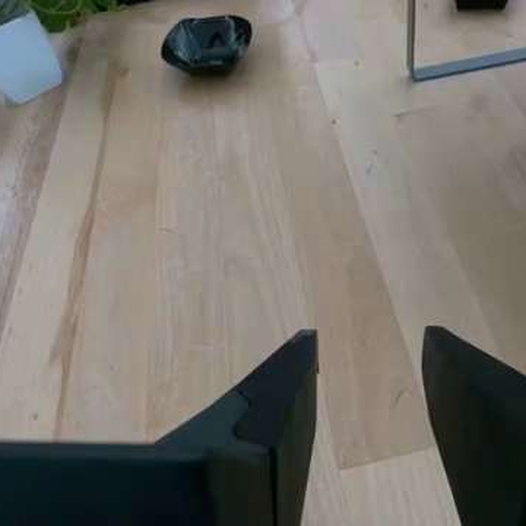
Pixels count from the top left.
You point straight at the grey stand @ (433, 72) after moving eight centimetres right and seven centimetres up.
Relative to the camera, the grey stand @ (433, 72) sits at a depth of forty centimetres.
